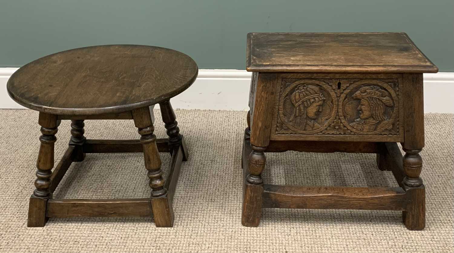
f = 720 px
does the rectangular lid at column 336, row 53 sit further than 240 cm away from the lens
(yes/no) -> no
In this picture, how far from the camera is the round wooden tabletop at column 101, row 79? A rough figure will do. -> 177 cm
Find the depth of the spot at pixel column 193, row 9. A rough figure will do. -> 232 cm
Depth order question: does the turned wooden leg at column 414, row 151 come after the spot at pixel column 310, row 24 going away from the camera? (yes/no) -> no
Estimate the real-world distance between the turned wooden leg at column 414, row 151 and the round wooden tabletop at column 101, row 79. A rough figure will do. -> 78 cm
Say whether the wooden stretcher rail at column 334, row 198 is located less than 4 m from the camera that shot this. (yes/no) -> yes
